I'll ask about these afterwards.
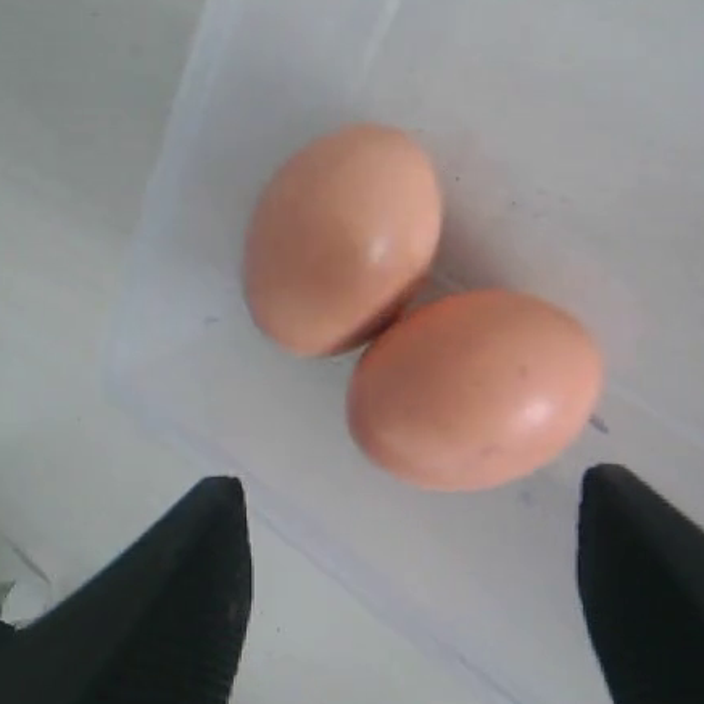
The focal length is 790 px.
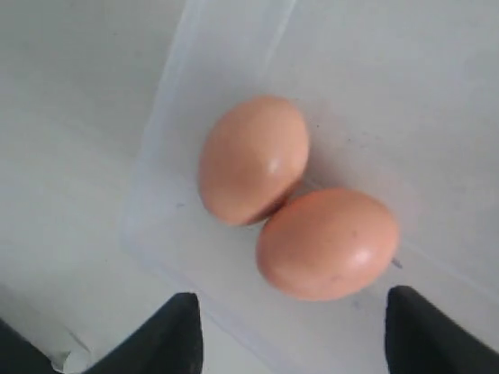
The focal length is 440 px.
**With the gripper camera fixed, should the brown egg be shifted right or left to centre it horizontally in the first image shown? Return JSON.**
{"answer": "left"}

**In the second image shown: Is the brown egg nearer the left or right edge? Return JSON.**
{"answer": "right"}

